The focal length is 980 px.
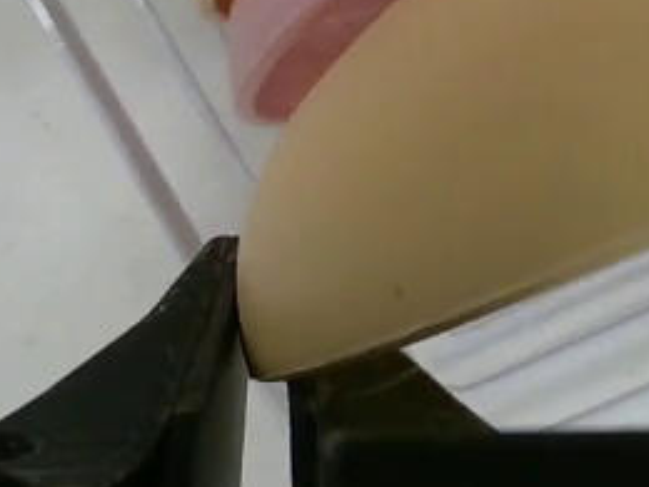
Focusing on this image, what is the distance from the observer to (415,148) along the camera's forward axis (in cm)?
8.5

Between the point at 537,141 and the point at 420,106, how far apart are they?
0.013m

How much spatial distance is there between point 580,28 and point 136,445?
0.150 feet

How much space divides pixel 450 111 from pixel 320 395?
0.092ft

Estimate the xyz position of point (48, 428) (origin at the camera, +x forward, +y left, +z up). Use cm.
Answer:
(8.1, 2.3, -1.5)

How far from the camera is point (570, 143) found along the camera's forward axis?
0.240 ft

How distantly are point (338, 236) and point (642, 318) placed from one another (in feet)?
0.800

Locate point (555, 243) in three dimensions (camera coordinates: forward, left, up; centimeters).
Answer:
(7.6, -1.8, 0.0)

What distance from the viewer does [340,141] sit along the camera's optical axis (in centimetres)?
9.4

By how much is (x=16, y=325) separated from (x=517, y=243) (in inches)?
12.06

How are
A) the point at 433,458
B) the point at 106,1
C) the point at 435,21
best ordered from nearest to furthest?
the point at 433,458 < the point at 435,21 < the point at 106,1

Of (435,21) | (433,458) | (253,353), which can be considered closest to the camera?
(433,458)

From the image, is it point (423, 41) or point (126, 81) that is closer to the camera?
point (423, 41)

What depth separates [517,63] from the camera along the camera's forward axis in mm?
76

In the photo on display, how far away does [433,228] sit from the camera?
0.276 feet

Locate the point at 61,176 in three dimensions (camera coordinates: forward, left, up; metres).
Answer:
(0.332, 0.090, 0.023)

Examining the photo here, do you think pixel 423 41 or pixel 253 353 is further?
pixel 253 353

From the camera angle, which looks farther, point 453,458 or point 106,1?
point 106,1

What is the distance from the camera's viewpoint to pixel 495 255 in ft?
0.262

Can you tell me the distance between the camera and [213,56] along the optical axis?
1.014 feet

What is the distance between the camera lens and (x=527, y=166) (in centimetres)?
7.6

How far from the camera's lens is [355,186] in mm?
92
